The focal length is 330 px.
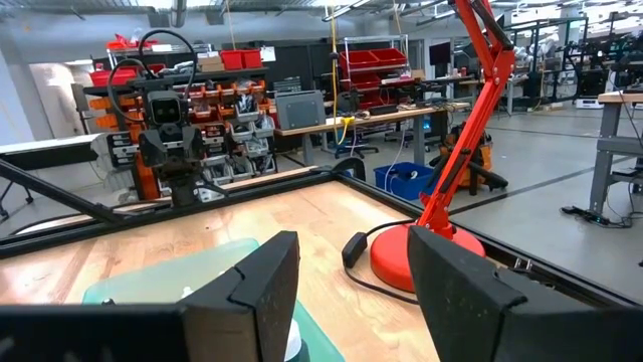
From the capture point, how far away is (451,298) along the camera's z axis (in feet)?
0.25

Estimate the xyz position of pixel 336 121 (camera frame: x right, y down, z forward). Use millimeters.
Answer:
(97, -449, 2395)

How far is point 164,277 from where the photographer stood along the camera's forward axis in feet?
1.22

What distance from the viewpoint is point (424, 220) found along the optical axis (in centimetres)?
40.3

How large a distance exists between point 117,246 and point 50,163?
11.455 ft

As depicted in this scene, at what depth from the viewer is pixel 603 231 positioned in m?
1.78

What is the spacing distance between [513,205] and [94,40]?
199.63 inches

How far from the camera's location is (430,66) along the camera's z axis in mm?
4695

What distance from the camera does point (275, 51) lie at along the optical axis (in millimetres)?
3660

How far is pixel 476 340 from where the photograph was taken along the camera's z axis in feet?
0.22

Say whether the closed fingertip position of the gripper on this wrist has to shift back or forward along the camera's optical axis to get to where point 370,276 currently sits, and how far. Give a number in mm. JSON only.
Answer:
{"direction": "forward", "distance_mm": 303}

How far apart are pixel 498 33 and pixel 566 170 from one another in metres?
3.00

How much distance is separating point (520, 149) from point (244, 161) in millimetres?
2915

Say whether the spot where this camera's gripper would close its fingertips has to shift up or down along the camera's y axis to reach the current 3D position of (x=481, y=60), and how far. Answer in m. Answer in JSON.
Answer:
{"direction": "up", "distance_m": 0.168}

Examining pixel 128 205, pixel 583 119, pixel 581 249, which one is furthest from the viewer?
pixel 583 119

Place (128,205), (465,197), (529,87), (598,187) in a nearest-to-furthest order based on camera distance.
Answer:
(128,205), (598,187), (465,197), (529,87)

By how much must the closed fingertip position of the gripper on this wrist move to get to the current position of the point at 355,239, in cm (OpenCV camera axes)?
(3.5, 6.3, 34.9)

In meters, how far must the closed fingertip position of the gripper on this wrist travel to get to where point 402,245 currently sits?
0.33

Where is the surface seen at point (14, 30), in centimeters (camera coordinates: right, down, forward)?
(-367.9, -180.5, 384.3)

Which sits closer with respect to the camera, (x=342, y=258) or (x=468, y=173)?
(x=342, y=258)

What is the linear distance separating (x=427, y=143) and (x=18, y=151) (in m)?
4.13

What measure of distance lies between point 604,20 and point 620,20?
0.17 m

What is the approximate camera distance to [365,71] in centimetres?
389.2

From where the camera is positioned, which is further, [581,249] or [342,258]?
[581,249]

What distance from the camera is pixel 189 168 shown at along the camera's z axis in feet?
2.24

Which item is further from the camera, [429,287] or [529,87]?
[529,87]

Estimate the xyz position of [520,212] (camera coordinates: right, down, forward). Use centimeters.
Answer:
(129.5, 19.9, 210.7)
